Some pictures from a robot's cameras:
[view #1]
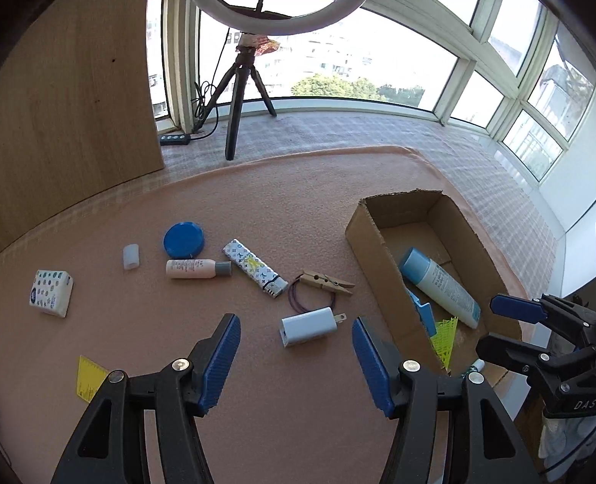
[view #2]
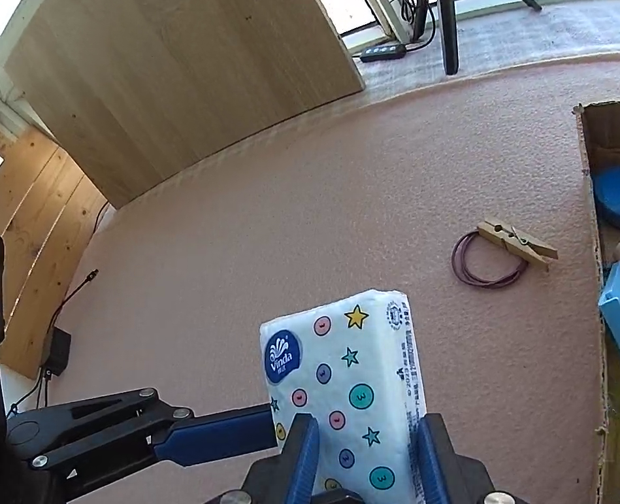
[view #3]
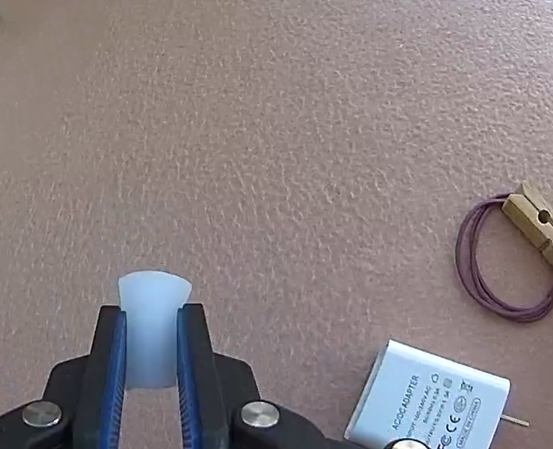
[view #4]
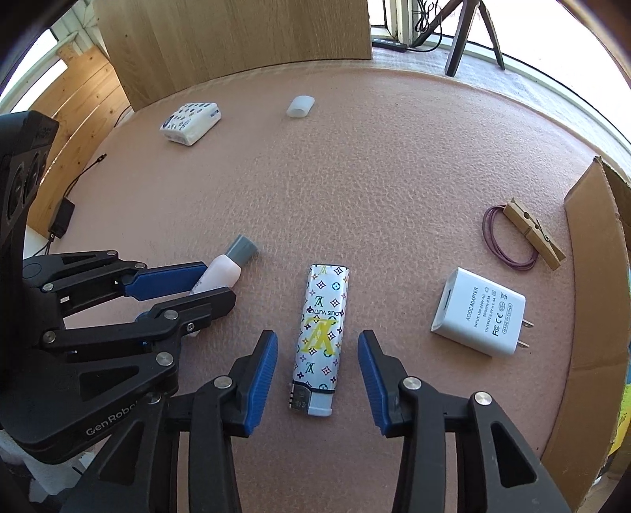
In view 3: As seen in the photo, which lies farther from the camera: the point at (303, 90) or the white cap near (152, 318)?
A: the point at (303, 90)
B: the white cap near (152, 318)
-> A
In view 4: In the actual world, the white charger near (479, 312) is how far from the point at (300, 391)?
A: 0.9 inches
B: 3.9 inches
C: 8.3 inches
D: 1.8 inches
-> B
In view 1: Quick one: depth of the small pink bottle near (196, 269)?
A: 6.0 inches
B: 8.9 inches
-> B
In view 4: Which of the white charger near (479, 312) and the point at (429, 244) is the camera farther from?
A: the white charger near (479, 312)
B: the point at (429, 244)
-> B
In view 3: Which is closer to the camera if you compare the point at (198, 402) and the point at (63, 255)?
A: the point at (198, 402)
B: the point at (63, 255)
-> A
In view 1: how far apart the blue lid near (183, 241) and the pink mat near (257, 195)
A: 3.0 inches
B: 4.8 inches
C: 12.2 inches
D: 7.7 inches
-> B
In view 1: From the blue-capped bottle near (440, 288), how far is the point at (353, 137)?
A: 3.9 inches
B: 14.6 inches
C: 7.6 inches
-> B
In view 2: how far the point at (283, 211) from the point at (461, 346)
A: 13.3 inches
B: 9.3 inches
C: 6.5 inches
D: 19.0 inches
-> B
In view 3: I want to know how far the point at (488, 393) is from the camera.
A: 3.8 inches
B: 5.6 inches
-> B
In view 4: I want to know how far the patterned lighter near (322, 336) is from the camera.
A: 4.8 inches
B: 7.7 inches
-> A
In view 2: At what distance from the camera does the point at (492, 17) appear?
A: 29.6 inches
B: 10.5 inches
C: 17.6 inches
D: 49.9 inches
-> C
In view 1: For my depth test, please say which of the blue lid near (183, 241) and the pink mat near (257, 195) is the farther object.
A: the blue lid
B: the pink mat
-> B
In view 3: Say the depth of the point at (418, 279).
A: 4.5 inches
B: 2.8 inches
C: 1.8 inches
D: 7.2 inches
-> D
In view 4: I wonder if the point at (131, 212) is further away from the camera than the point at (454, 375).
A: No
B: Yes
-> B
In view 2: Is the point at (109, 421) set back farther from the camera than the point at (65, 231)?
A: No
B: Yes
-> A
